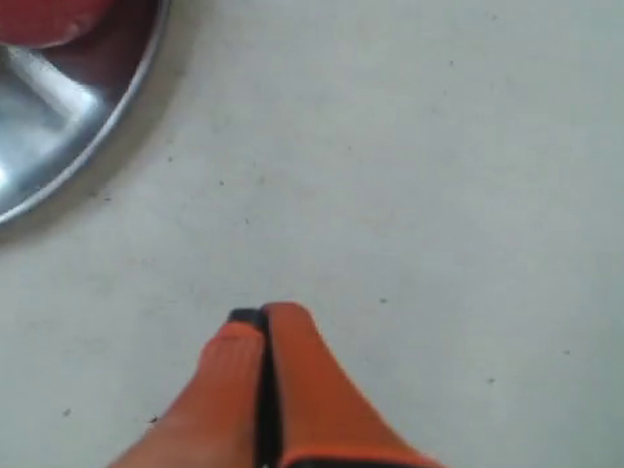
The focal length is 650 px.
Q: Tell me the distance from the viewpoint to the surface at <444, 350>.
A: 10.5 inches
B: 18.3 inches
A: A
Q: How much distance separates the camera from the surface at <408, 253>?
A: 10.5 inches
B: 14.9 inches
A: A
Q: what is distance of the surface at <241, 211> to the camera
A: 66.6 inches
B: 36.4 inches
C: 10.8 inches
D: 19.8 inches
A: C
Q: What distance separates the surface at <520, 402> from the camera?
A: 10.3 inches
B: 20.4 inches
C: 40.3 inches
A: A
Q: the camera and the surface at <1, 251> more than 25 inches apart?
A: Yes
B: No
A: B
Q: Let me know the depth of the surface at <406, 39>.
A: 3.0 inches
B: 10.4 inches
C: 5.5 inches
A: B
